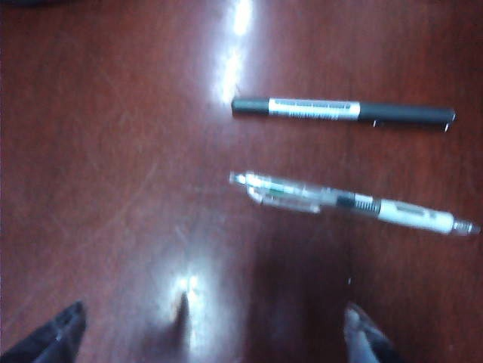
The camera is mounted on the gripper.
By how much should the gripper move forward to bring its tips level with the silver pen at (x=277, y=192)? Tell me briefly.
Close to 11.0 centimetres.
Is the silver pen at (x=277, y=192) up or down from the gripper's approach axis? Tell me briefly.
Move down.
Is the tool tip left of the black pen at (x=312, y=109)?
yes
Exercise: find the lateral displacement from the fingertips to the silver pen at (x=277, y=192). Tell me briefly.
It comes to 2.6 centimetres to the right.
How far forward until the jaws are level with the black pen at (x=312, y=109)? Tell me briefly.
Close to 14.5 centimetres.
